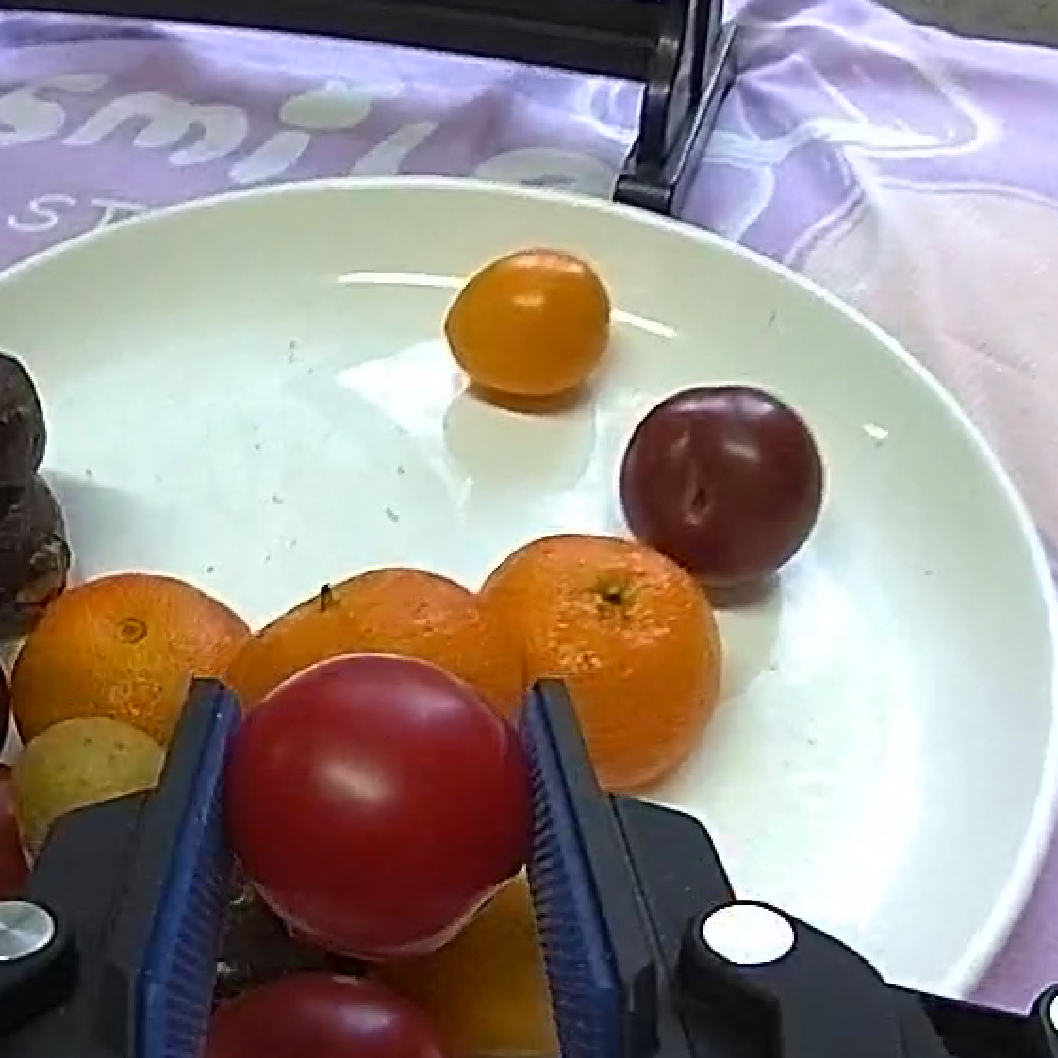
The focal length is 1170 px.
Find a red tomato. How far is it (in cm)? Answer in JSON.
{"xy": [380, 800], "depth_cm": 9.6}
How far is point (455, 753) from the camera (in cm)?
9.9
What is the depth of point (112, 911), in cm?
8.4
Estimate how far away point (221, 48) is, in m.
0.440
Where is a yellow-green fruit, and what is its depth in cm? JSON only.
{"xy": [76, 766], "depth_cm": 15.1}
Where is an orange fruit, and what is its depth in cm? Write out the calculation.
Position in the image: (600, 613)
Edges: (553, 536), (691, 749)
Size in the image = sqrt((691 - 553)^2 + (749 - 536)^2) = 254 px
Actual size: about 4.3 cm
Depth = focal length * actual size / size in the image = 1170 * 4.3 / 254 = 19.8 cm
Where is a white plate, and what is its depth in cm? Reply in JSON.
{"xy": [264, 425], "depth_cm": 27.5}
